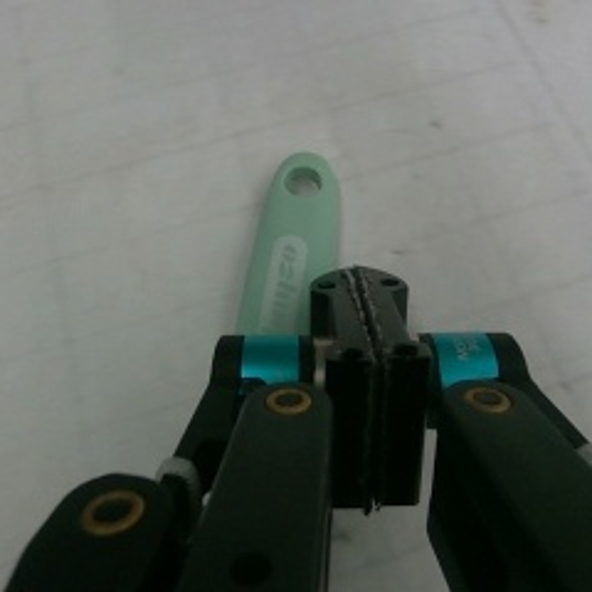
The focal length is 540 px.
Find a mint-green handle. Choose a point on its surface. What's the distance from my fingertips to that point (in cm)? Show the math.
Where the fingertips would meet: at (340, 326), depth ≈ 11.2 cm
Mint-green handle: at (297, 240), depth ≈ 11.6 cm
Ahead = object depth − fingertip depth = 11.6 − 11.2 = 0.4 cm
Right of the fingertips ≈ -0.9 cm
Down from the fingertips ≈ -1.8 cm
Distance = √(ahead² + right² + down²) = √(0.4² + (-0.9)² + (-1.8)²) = 2.1 cm
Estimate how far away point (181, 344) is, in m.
0.112
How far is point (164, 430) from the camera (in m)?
0.106
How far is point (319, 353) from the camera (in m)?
0.076
